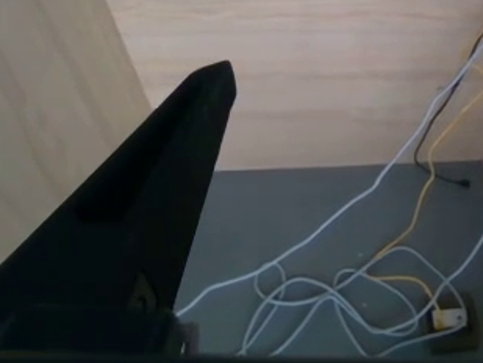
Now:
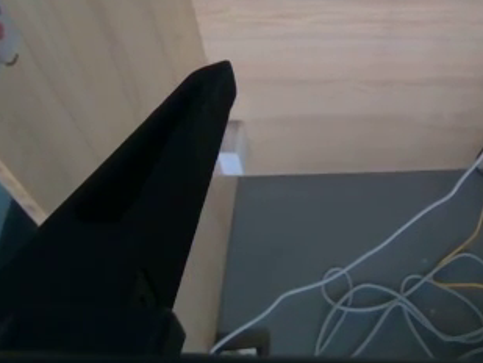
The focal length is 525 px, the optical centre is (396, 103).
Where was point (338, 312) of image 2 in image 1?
[268, 305]
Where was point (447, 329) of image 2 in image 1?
[377, 322]
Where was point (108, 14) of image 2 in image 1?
out of view
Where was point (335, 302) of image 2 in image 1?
[266, 296]
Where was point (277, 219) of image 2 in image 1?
[215, 214]
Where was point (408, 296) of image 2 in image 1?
[340, 289]
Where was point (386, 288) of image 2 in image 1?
[319, 282]
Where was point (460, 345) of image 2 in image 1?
[389, 337]
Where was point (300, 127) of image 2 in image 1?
[233, 122]
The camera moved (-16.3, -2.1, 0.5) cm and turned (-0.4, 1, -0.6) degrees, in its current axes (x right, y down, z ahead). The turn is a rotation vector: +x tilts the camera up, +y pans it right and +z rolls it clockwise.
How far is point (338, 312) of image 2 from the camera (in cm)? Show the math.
In image 1: (268, 305)
Lens distortion: small
With the camera's turn undone = (268, 305) rotated by (0.4, -1, 0.6) degrees = (257, 300)
Parallax in x = 257 - 338 = -81 px
Pixels from centre = 257 - 396 = -139 px
Depth = (focal length × move right - pixels from centre × move ahead) / parallax = (525 × (-16.3) - (-139) × 0.5) / (-81) = (-8557.5 - (-69.5)) / (-81) = -8488 / (-81) = 104.8 cm
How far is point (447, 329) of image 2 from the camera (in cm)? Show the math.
In image 1: (377, 322)
Lens distortion: small
With the camera's turn undone = (377, 322) rotated by (0.4, -1, 0.6) degrees = (366, 318)
Parallax in x = 366 - 447 = -81 px
Pixels from centre = 366 - 396 = -30 px
Depth = (focal length × move right - pixels from centre × move ahead) / parallax = (525 × (-16.3) - (-30) × 0.5) / (-81) = (-8557.5 - (-15)) / (-81) = -8542.5 / (-81) = 105.5 cm
